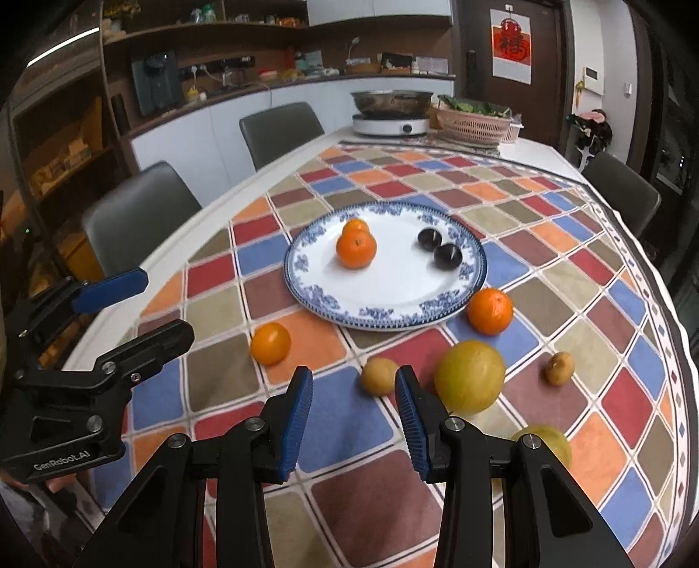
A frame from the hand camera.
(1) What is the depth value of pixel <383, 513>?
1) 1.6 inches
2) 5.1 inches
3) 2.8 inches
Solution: 2
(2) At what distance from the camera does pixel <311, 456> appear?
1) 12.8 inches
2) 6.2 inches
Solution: 2
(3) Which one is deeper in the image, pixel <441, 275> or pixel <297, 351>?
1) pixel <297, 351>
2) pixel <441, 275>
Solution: 2
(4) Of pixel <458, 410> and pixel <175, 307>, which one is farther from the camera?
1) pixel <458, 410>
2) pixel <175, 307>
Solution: 2
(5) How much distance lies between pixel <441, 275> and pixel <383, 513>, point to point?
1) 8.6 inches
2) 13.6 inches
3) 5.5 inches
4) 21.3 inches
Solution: 1
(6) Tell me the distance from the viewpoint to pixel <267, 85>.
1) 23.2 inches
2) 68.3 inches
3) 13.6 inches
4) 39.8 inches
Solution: 4
